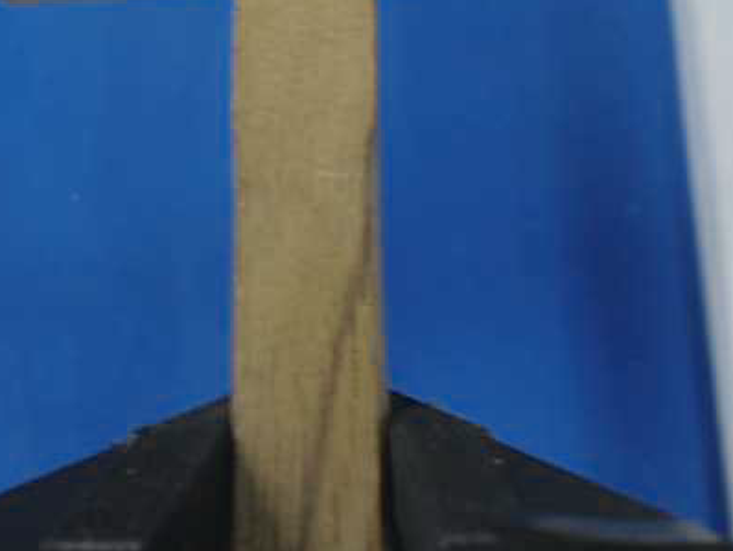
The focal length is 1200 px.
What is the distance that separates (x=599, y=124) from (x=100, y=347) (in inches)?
5.31

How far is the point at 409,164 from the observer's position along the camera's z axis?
0.978 feet

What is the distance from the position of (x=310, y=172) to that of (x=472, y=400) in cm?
13.9

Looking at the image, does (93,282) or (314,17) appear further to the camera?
(93,282)

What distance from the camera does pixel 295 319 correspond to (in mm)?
135

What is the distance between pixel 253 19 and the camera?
0.476 ft

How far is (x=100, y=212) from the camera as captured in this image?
291 millimetres

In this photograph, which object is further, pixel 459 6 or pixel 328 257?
pixel 459 6

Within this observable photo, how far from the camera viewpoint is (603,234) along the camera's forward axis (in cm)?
29.0

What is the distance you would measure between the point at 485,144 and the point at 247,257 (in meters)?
0.17

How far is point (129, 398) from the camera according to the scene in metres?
0.27

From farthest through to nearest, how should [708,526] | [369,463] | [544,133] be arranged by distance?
[544,133]
[708,526]
[369,463]

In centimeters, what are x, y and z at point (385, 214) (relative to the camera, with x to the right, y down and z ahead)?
(0.5, -1.5, 29.2)

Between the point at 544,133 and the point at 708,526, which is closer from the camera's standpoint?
the point at 708,526

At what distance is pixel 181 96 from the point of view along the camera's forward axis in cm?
30.7

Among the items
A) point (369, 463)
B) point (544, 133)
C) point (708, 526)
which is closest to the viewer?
point (369, 463)

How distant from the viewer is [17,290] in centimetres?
28.2

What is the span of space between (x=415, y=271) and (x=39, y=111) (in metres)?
0.10

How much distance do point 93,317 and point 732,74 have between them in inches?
6.71

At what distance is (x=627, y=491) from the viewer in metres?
0.26

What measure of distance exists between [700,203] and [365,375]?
0.18m

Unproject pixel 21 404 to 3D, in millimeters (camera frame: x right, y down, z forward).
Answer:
(-78, 29, 268)

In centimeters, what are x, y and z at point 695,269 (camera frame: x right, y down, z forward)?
(7.7, -0.1, 28.6)
